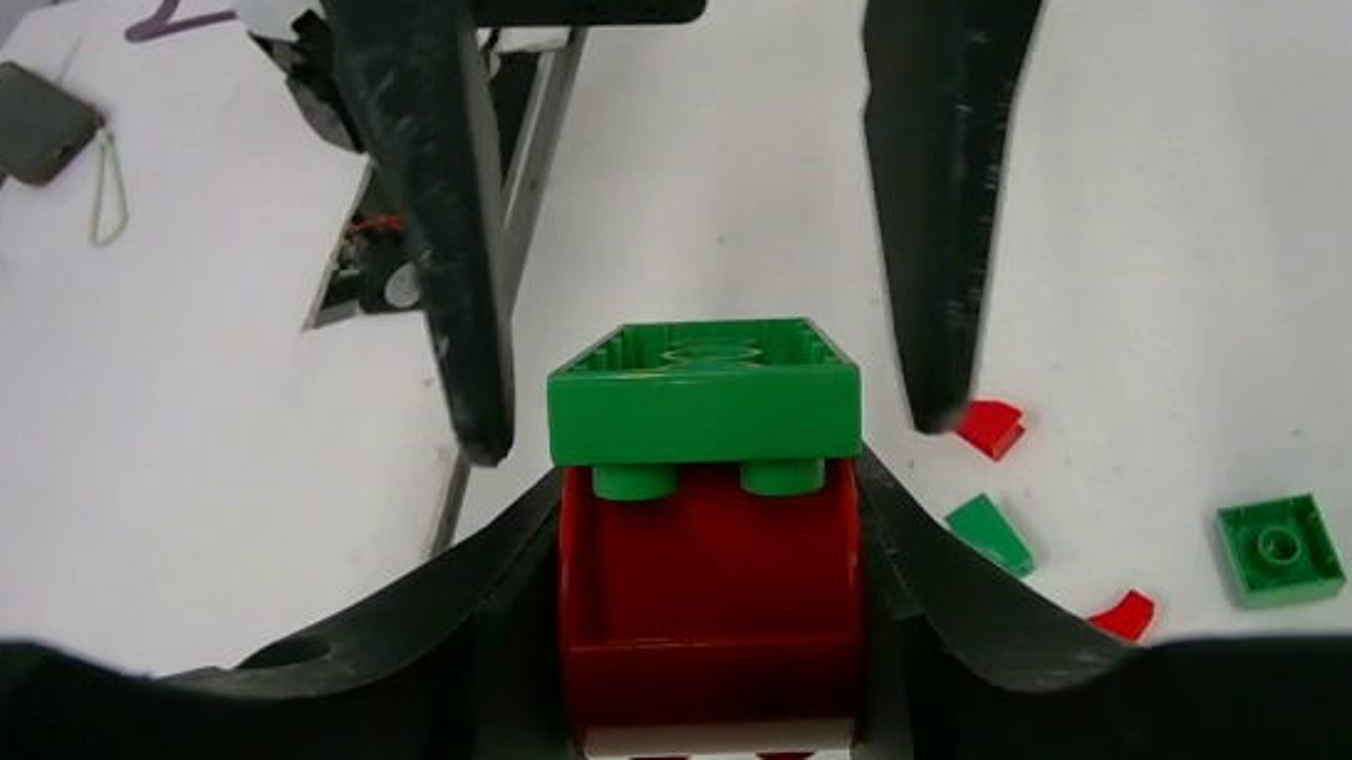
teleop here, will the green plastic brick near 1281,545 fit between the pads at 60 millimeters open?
Yes
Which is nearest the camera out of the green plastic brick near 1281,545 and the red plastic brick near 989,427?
The green plastic brick
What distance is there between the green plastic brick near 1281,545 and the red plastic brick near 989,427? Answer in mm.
112 millimeters
